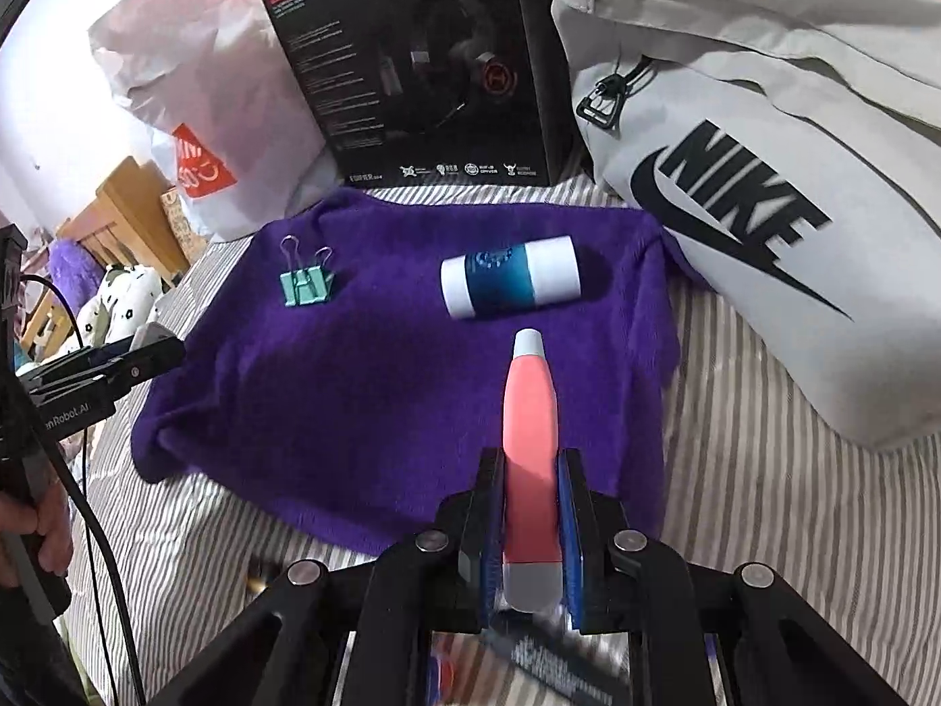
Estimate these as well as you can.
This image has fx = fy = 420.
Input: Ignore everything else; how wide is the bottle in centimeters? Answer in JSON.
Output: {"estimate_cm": 3.6}
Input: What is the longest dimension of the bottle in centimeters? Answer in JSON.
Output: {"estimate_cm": 7.6}
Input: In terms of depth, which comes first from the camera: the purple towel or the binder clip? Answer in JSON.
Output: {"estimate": "purple towel"}
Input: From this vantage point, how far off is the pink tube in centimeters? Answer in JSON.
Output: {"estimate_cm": 12.0}
